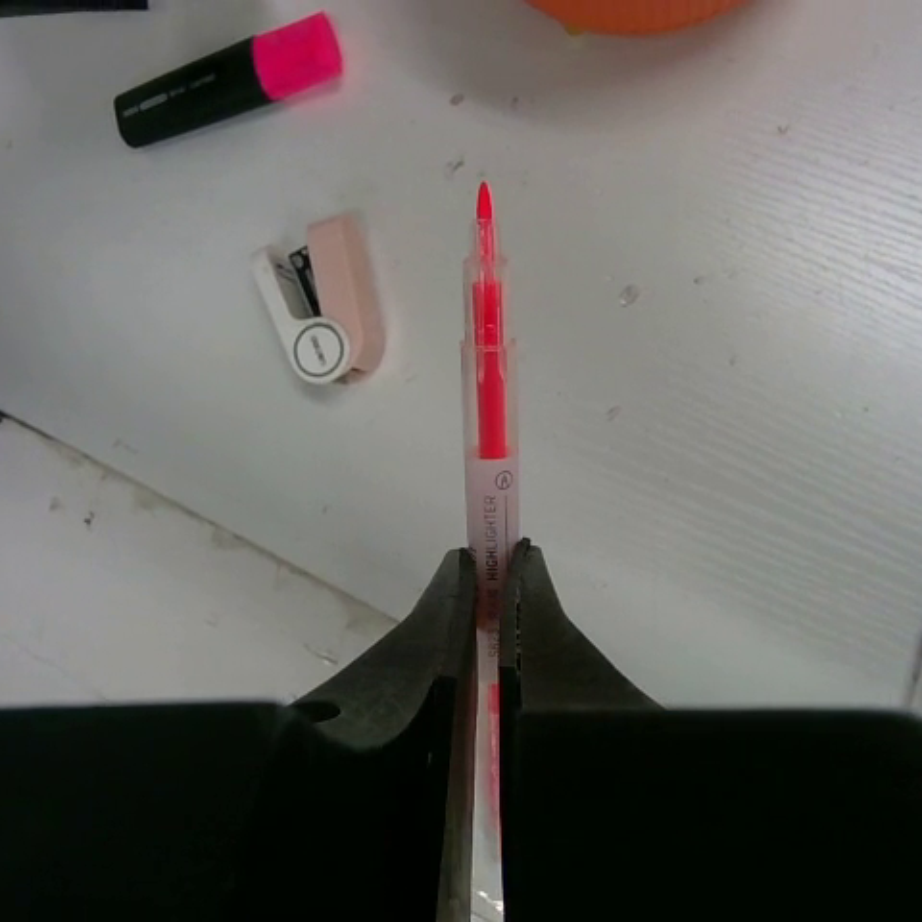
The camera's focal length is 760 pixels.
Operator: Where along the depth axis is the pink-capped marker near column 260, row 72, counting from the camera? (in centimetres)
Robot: 30.8cm.
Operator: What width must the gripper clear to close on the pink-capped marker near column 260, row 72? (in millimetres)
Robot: 25mm.
